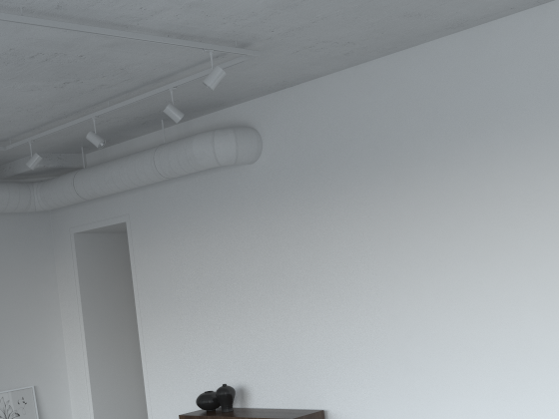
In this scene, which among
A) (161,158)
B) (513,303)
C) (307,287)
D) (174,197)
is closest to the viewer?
(513,303)

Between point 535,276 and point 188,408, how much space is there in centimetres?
378

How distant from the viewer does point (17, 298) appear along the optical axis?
9.28 meters

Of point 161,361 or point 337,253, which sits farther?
point 161,361

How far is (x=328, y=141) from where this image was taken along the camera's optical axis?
695 cm

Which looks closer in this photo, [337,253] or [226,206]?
[337,253]

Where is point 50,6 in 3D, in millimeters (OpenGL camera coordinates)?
(-1184, 1047, -4616)

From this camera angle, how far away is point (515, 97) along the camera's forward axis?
230 inches

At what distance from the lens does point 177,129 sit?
8194 millimetres

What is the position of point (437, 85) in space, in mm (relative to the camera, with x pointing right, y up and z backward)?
(1103, 864, -6255)

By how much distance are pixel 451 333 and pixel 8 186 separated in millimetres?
4901

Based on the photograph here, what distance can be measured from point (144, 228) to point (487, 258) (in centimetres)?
374

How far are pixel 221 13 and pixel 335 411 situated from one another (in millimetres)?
3382

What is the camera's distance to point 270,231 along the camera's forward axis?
24.3 feet

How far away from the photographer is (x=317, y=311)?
7059mm

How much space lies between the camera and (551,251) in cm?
569

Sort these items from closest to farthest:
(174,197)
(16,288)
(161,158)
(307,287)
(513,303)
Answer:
1. (513,303)
2. (307,287)
3. (161,158)
4. (174,197)
5. (16,288)

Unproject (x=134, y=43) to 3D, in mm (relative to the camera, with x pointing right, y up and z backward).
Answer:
(-889, 1013, -5461)

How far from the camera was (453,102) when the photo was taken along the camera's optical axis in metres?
6.17

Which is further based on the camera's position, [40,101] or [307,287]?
[307,287]

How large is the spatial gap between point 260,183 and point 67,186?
7.44 feet

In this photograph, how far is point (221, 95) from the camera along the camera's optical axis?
720 cm

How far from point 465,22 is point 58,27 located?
269 cm
